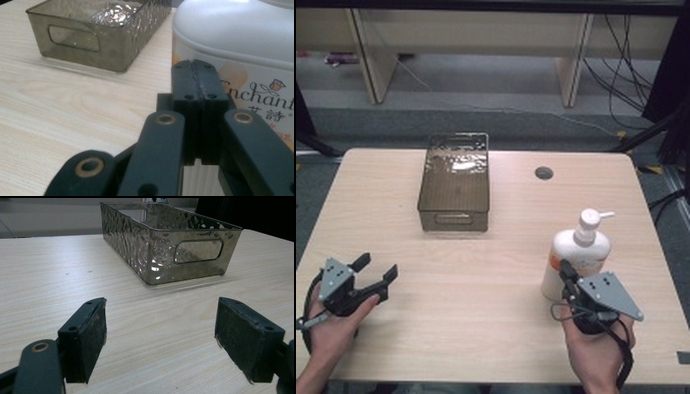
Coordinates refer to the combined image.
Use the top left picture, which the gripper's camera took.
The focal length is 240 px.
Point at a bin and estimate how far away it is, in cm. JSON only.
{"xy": [101, 50], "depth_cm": 34.3}
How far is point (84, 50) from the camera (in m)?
0.353
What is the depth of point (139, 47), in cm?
39.1
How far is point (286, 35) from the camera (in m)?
0.100
